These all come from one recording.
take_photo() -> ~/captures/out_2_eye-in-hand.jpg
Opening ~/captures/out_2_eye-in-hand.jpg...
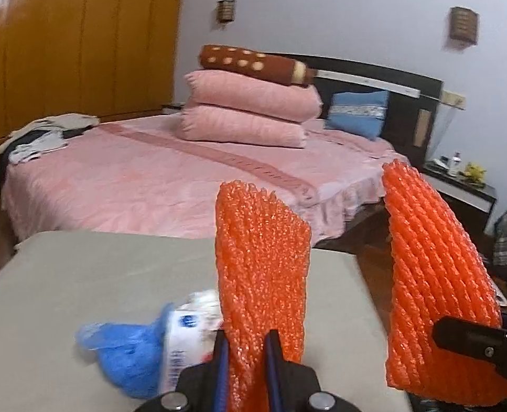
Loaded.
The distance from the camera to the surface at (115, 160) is 1111mm.
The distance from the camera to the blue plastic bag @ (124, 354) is 258mm.
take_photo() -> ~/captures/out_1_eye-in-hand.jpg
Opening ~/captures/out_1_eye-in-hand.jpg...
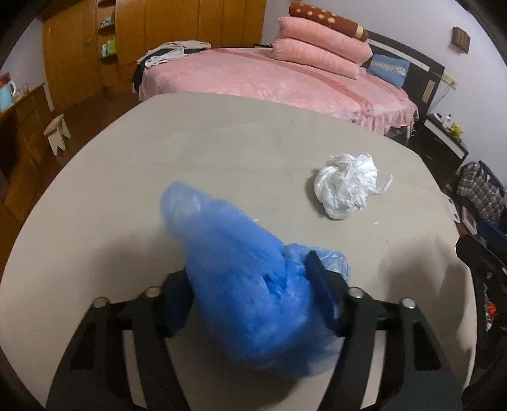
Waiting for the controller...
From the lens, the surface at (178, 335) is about 91mm away.
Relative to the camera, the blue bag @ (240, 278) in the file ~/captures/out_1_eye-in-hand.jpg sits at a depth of 79mm.
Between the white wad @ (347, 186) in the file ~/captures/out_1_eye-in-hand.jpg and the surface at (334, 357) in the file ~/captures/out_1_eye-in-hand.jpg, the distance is 123mm.
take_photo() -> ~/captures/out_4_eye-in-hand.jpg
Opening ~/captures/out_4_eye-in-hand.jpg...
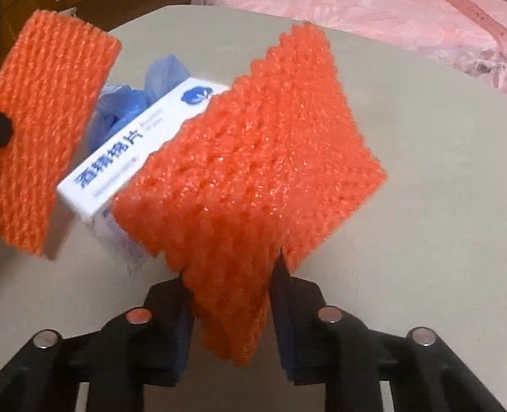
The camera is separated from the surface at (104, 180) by 124mm.
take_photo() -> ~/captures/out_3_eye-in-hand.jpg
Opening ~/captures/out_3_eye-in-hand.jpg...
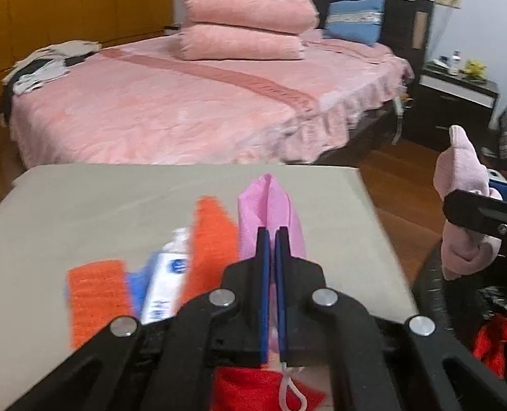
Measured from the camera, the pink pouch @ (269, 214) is 152mm away.
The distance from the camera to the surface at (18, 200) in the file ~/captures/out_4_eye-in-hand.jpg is 130mm.
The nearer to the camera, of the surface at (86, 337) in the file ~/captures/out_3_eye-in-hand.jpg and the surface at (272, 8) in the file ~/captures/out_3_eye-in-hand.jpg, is the surface at (86, 337) in the file ~/captures/out_3_eye-in-hand.jpg.
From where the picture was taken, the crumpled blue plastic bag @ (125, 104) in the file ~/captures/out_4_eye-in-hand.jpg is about 189mm away.
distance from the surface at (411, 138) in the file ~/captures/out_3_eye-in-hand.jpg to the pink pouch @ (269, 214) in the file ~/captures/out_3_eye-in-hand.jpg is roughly 1872mm
